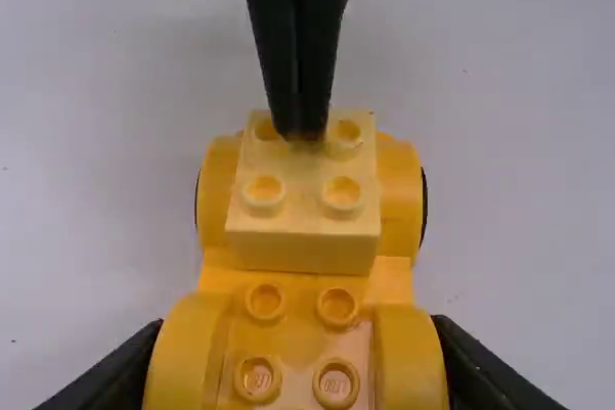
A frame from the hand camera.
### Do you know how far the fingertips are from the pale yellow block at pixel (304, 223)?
Around 30 mm.

